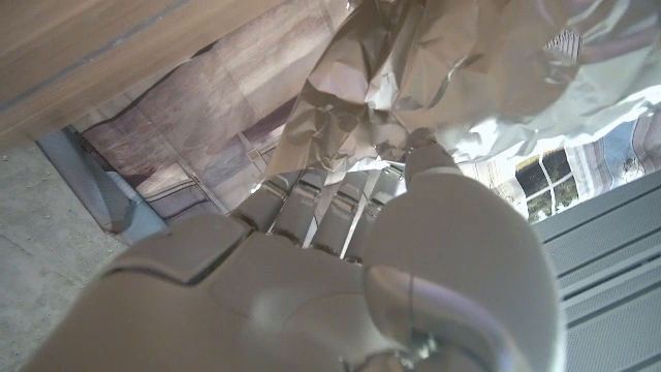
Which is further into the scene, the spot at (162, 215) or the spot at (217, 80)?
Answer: The spot at (162, 215).
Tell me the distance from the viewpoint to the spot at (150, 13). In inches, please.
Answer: 9 inches.
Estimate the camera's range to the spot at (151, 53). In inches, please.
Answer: 14 inches.
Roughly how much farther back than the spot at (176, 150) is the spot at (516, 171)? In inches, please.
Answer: 6 inches.
